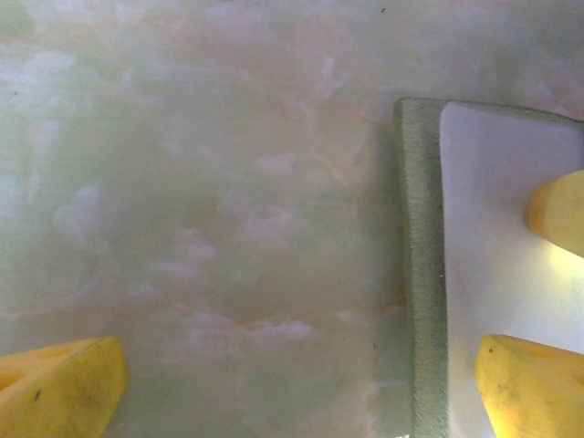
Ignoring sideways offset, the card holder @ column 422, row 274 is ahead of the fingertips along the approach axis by 1.4 centimetres.
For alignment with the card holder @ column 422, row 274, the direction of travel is right.
